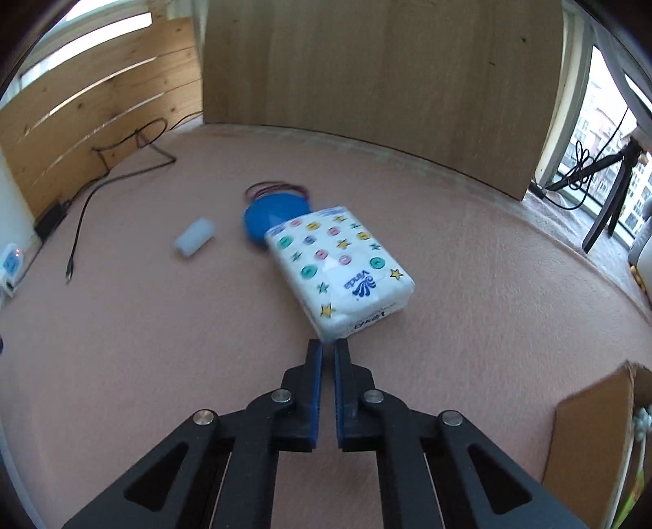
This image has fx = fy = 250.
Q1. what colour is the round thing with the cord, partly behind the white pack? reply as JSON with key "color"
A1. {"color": "blue"}

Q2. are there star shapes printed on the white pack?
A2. Yes, there are stars printed on it.

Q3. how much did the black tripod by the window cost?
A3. I can't tell what the tripod cost from a photo.

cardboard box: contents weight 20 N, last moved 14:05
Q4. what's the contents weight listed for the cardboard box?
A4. The contents weight is listed as 20 N.

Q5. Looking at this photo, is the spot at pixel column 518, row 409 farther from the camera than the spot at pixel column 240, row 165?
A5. No.

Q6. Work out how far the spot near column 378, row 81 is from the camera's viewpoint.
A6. 22.5 cm.

